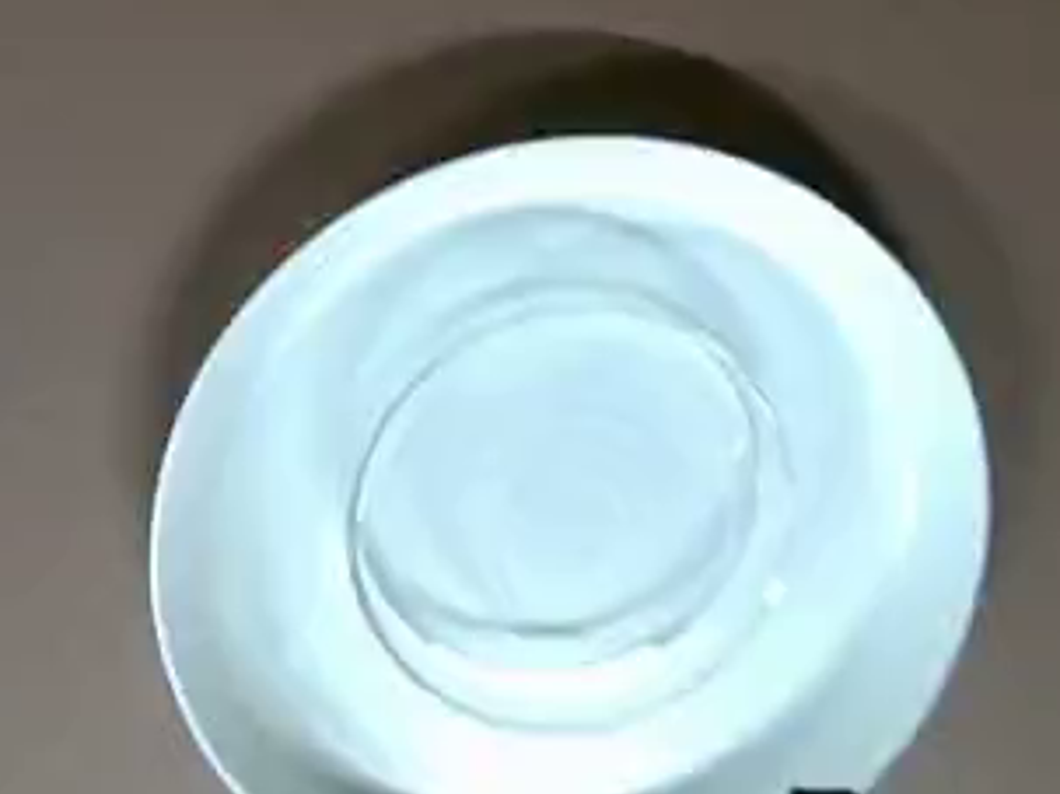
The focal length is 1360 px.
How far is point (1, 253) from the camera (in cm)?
28.1
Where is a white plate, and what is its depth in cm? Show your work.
Pixel: (575, 515)
Opposite edges: (155, 531), (984, 531)
Apparent size = 984 - 155 = 829 px
Physical size ≈ 18.5 cm
Distance = focal length · physical size / apparent size = 1360 · 18.5 / 829 = 30.3 cm
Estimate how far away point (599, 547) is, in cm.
31.4
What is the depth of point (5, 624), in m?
0.302
